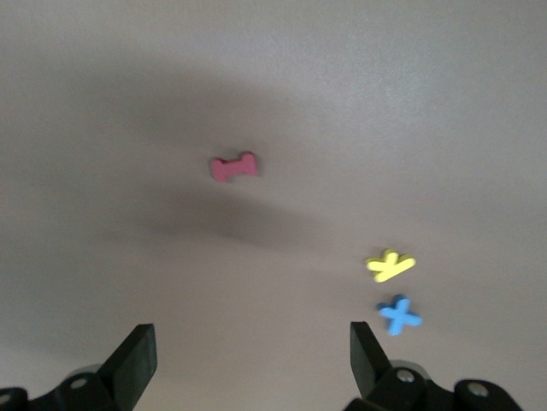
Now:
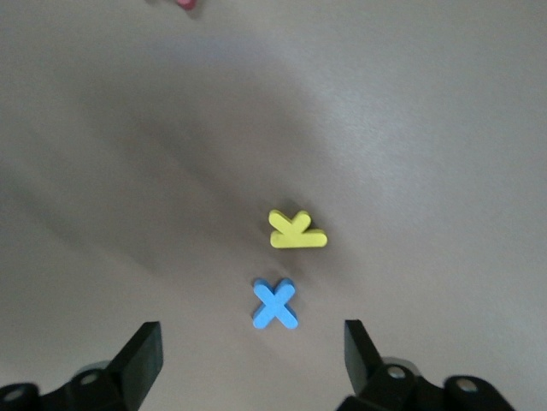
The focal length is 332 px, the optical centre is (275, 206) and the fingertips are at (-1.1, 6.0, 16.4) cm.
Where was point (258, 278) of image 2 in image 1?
[379, 304]
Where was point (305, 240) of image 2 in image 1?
[400, 267]
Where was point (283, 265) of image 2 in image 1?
[391, 287]
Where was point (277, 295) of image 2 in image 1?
[398, 309]
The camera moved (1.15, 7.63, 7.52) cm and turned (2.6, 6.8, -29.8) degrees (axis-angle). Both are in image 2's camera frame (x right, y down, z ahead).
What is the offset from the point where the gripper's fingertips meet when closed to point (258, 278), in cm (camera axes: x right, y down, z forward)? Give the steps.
Match in image 1: (379, 304)
Lens distortion: small
Without the rotation = (379, 304) rotated by (-2.6, -6.8, 29.8) degrees = (275, 347)
Disparity in y = 347 − 278 = 69 px
Pixels from centre = 347 − 206 = 141 px
Depth = (focal length × move down − pixels from centre × move ahead) / disparity = (332 × 7.63 − 141 × 7.52) / 69 = (2533.16 − 1060.32) / 69 = 1472.84 / 69 = 21.3 cm
Right of the camera = (x − centre x) × depth / focal length = (258 − 275) × 21.3 / 332 = -1.1 cm
Down from the camera = (y − centre y) × depth / focal length = (278 − 206) × 21.3 / 332 = 4.6 cm
From the fingertips = (right, down, depth) − fingertips = (-1.1, 4.6, 21.3) − (-1.1, 6.0, 16.4) = (0.0, -1.4, 4.9) cm
Is that point where the fingertips would close? no
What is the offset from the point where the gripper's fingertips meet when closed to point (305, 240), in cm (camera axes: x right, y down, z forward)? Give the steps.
Match in image 1: (400, 267)
Lens distortion: small
Without the rotation = (400, 267) rotated by (-2.6, -6.8, 29.8) degrees = (311, 324)
Disparity in y = 324 − 240 = 84 px
Pixels from centre = 324 − 206 = 118 px
Depth = (focal length × move down − pixels from centre × move ahead) / disparity = (332 × 7.63 − 118 × 7.52) / 84 = (2533.16 − 887.36) / 84 = 1645.8 / 84 = 19.6 cm
Right of the camera = (x − centre x) × depth / focal length = (305 − 275) × 19.6 / 332 = 1.8 cm
Down from the camera = (y − centre y) × depth / focal length = (240 − 206) × 19.6 / 332 = 2.0 cm
From the fingertips = (right, down, depth) − fingertips = (1.8, 2.0, 19.6) − (-1.1, 6.0, 16.4) = (2.9, -4.0, 3.2) cm
Is that point where the fingertips would close? no
